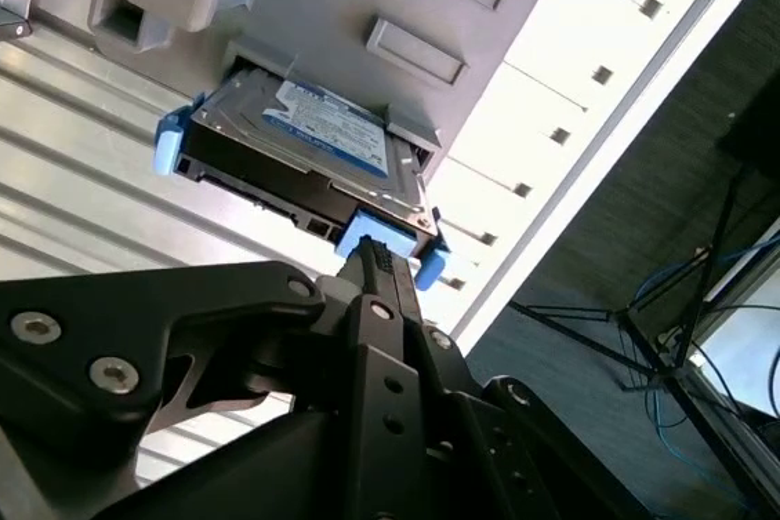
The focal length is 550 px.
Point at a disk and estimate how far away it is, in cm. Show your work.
Position in the image: (312, 135)
Edges: (200, 109), (425, 203)
Size in the image = sqrt((425 - 200)**2 + (203 - 109)**2) = 244 px
Physical size ~ 9.8 cm
Depth = focal length * physical size / size in the image = 550 * 9.8 / 244 = 22.1 cm
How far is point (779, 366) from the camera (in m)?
1.244
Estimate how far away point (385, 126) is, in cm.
31.0
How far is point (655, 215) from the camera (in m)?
1.206
